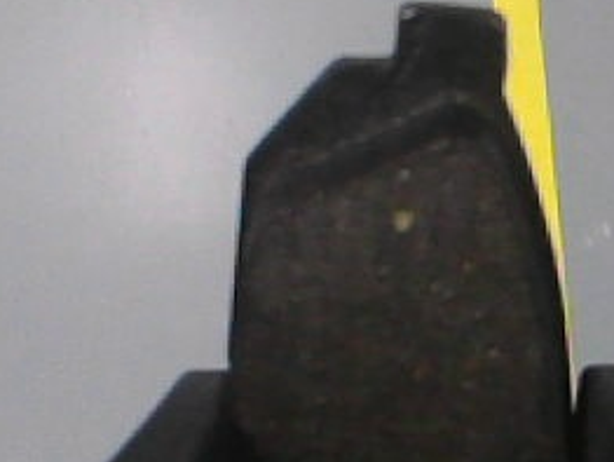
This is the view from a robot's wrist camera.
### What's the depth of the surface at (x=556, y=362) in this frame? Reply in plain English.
The estimated depth of the surface at (x=556, y=362) from the camera is 0.11 metres.

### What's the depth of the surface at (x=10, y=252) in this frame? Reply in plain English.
The estimated depth of the surface at (x=10, y=252) from the camera is 1.20 metres.

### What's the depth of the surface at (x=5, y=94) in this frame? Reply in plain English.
The estimated depth of the surface at (x=5, y=94) from the camera is 1.29 metres.

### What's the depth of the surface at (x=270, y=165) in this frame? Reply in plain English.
The estimated depth of the surface at (x=270, y=165) from the camera is 0.12 metres.

